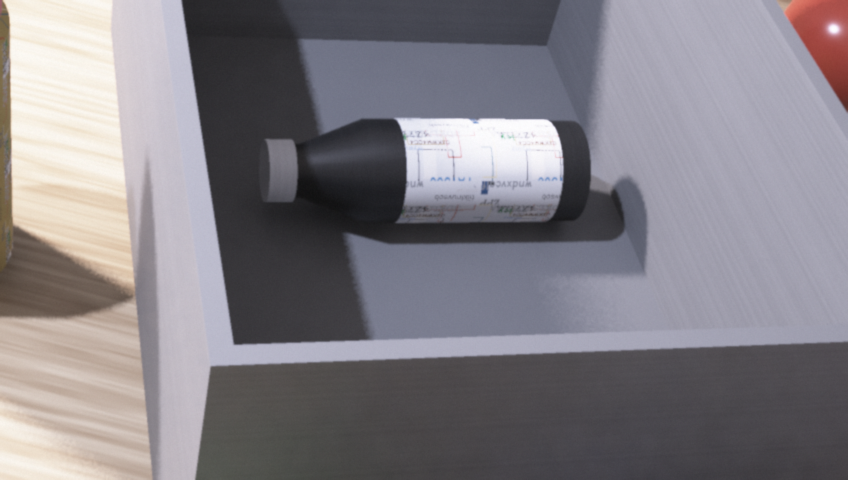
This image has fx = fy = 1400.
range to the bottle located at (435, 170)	667 millimetres.
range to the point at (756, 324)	602 millimetres.
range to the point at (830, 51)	795 millimetres.
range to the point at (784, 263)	580 millimetres.
